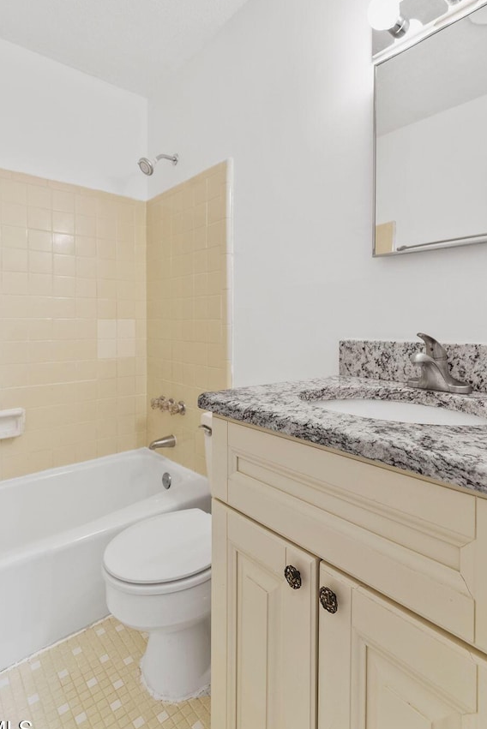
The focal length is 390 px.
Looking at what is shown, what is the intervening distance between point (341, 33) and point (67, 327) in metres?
1.70

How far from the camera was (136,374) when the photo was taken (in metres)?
2.29

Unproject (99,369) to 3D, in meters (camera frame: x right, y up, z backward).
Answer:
(-0.79, -0.03, -2.15)

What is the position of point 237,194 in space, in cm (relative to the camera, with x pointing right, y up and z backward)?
(-2, 72, -163)

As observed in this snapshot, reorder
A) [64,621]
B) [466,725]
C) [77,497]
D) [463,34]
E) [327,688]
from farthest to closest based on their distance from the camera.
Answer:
[77,497]
[64,621]
[463,34]
[327,688]
[466,725]

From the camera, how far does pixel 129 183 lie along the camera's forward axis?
2.20 meters

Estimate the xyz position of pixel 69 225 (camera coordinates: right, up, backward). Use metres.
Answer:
(-0.90, 0.72, -2.00)

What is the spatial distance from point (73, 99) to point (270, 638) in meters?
2.41

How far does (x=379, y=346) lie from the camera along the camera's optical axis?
1.12 m

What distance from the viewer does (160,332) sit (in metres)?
2.18

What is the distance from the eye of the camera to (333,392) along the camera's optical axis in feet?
3.28

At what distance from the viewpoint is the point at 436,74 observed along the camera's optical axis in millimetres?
986

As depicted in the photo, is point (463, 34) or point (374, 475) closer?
point (374, 475)

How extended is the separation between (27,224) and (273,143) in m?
1.24

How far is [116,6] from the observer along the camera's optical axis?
1.54 m

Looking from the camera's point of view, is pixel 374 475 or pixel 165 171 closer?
pixel 374 475

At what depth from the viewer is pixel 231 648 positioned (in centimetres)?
86

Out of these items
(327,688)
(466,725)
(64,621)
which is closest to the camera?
(466,725)

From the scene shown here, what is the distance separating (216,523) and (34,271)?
63.6 inches

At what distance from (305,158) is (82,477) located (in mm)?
1825

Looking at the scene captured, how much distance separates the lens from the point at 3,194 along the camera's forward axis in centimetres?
180

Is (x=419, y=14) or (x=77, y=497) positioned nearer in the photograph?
(x=419, y=14)

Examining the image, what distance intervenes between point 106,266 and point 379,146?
1.55 m
